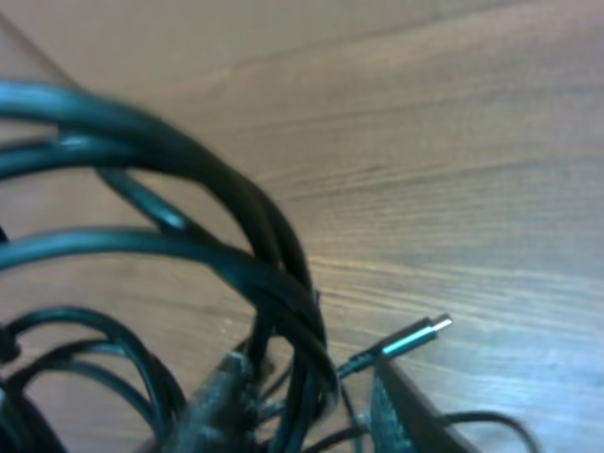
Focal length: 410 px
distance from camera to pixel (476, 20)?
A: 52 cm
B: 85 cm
A

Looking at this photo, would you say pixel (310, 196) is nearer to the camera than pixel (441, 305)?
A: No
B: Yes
A

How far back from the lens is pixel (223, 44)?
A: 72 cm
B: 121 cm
A

